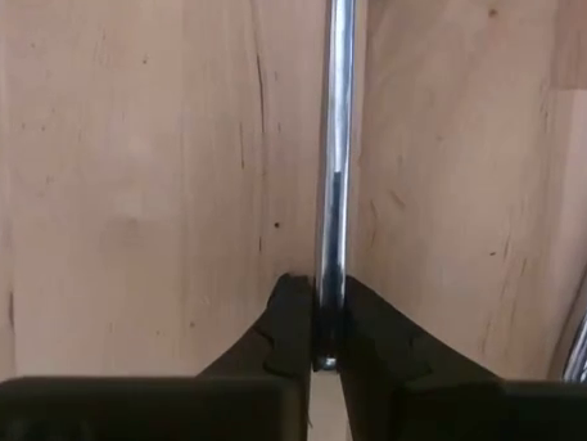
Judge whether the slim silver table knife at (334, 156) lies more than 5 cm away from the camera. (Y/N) Y.
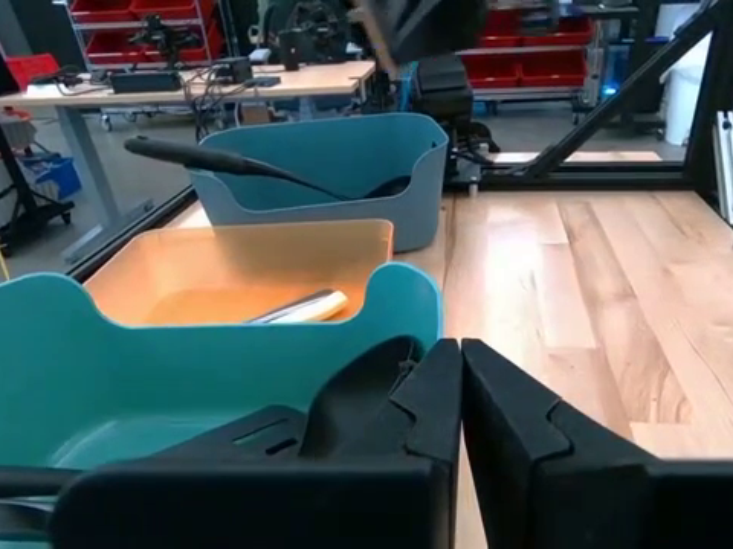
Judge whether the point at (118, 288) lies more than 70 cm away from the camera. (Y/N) N.
